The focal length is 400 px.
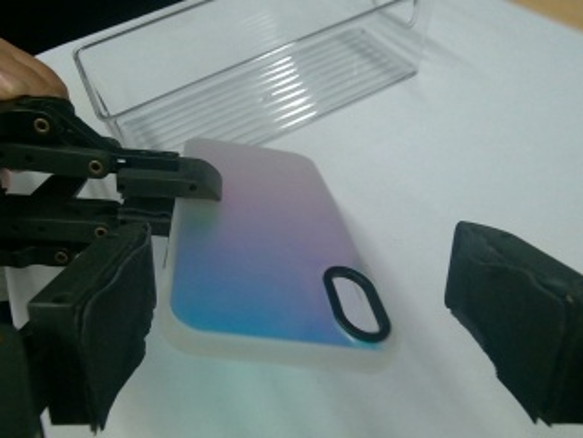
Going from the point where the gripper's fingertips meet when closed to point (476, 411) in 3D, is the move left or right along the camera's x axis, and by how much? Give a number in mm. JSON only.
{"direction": "right", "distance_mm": 86}

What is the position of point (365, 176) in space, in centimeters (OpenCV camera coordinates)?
(5.1, -3.0, 28.0)

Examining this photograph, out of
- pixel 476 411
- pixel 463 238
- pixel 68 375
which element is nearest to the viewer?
pixel 68 375

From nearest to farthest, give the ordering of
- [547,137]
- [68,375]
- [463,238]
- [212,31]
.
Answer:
[68,375], [463,238], [547,137], [212,31]

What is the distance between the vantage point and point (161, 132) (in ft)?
1.065

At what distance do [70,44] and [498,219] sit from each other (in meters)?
0.452

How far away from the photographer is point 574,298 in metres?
0.064

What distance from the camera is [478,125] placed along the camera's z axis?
0.301 m

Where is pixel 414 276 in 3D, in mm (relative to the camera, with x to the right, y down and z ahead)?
(71, 33, 234)

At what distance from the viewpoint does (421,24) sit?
38.5 cm

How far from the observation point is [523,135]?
0.957ft

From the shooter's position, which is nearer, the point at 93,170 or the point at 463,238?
the point at 463,238

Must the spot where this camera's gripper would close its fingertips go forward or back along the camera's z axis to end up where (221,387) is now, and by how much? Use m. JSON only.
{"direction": "forward", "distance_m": 0.092}

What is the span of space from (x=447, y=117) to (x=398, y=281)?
14.7 centimetres

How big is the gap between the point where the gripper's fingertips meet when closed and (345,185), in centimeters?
17.1

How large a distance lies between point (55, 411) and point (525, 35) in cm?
43.0

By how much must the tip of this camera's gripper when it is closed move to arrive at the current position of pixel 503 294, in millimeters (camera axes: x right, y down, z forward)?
(40, 6, -34)

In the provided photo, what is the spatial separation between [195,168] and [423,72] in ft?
0.829

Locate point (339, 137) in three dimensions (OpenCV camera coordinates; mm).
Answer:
(36, -62, 304)

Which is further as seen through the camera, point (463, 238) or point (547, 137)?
point (547, 137)

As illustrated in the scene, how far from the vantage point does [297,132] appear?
12.25 inches

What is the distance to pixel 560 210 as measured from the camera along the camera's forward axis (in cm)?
25.3

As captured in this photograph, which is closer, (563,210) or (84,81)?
(563,210)

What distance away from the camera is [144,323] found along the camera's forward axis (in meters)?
0.085

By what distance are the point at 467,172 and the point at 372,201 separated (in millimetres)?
69

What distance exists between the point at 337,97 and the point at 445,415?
0.241 m

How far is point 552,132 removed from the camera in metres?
0.291
